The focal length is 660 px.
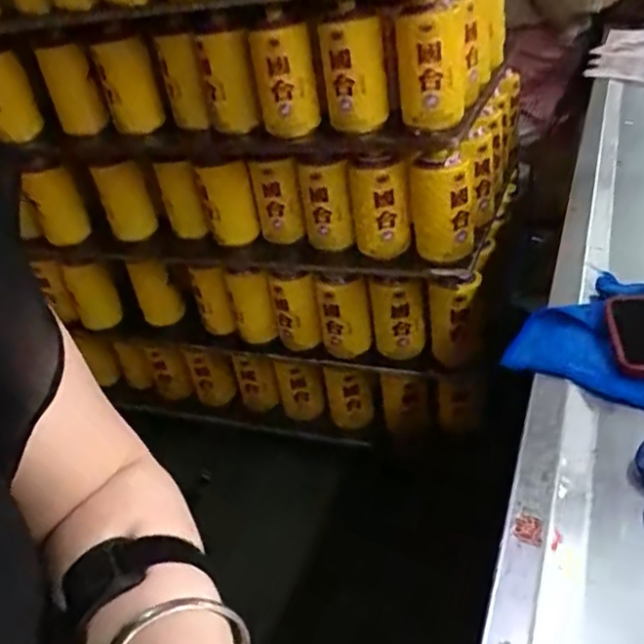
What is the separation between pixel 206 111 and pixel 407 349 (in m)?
0.52

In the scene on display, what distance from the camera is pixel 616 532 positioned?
366 mm

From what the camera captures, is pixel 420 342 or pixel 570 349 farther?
pixel 420 342

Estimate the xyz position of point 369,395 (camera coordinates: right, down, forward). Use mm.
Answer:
(90, 140, 1255)

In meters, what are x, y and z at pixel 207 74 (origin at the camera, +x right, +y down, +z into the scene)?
(-0.177, -0.381, 1.024)

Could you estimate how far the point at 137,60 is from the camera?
1095mm

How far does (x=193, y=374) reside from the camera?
1433 millimetres

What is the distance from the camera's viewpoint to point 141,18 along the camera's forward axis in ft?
3.46

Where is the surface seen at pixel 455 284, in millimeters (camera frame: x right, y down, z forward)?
(207, -58, 1027)

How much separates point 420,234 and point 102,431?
2.491ft

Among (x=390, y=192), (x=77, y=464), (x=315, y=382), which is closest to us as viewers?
(x=77, y=464)

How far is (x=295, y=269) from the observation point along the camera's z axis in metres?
1.14

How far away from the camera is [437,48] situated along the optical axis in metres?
0.85

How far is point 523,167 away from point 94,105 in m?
0.99

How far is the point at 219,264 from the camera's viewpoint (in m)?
1.23

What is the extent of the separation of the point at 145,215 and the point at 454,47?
26.31 inches

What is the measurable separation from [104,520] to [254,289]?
913mm

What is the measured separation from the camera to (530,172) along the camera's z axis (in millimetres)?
1560

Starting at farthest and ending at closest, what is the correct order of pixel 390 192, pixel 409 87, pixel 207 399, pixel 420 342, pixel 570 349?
1. pixel 207 399
2. pixel 420 342
3. pixel 390 192
4. pixel 409 87
5. pixel 570 349

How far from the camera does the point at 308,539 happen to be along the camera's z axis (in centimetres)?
145.9

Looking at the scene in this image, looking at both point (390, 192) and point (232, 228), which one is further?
point (232, 228)

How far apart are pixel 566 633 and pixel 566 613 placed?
12 millimetres
